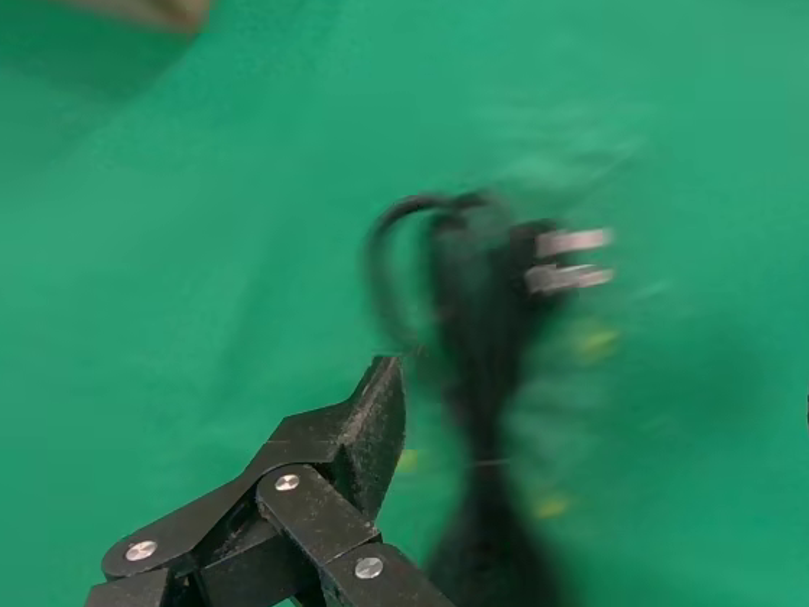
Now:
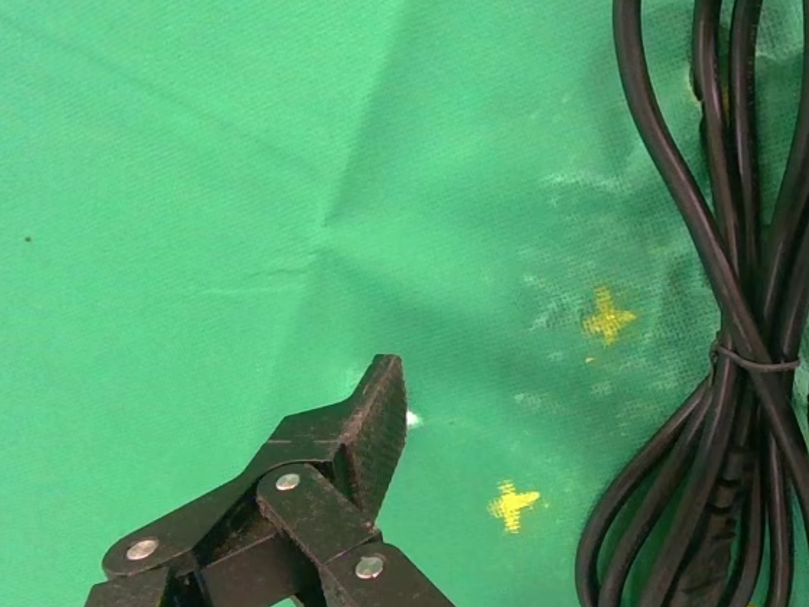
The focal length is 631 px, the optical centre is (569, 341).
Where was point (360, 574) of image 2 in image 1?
on the gripper
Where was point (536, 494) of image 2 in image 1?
hidden
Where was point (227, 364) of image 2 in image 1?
hidden
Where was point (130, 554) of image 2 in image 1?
on the gripper
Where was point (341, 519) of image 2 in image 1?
on the gripper
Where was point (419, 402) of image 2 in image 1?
hidden
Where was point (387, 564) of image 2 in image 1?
on the gripper
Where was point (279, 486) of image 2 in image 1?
on the gripper
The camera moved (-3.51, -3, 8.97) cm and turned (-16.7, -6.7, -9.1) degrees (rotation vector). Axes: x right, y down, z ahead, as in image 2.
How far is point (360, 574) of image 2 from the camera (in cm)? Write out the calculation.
Same point in image 1: it moves with the camera, so can't triangulate
Depth by eye ≈ 8.7 cm
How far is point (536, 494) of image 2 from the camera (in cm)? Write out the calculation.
Same point in image 1: hidden, so can't triangulate
Depth by eye ≈ 17.5 cm
